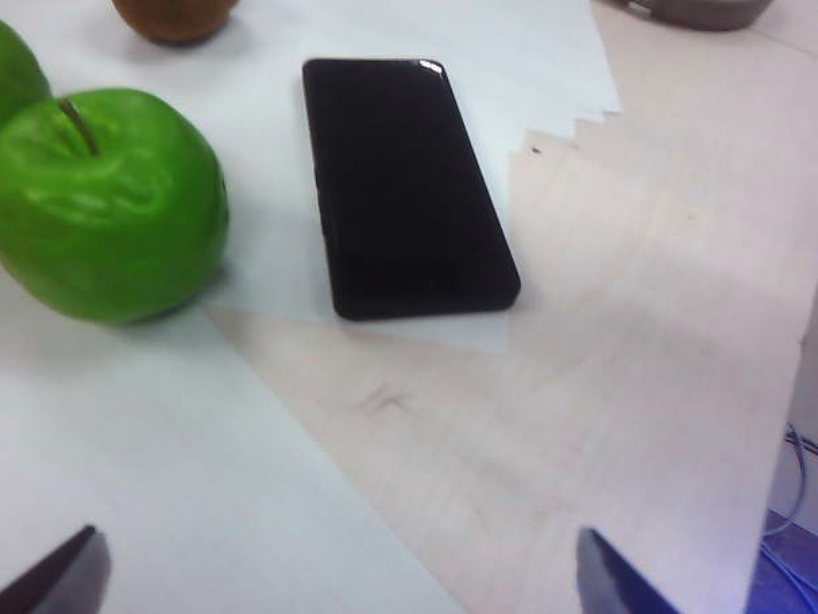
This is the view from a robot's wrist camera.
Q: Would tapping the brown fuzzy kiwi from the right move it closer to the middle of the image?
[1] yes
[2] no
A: 2
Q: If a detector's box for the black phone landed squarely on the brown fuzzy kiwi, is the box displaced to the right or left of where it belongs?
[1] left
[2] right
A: 1
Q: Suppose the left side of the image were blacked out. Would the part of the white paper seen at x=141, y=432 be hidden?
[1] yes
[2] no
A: 1
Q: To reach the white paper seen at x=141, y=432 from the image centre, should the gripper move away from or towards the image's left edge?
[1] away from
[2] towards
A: 2
